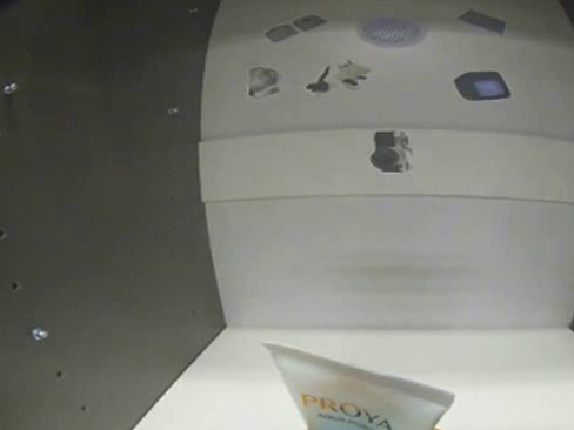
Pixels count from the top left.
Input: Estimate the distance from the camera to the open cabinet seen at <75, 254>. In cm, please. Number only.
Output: 21.5
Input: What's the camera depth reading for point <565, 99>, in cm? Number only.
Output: 28.3
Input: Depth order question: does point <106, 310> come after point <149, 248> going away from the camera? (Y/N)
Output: N
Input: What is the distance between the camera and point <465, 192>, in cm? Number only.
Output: 32.3
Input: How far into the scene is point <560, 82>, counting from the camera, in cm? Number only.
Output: 28.3
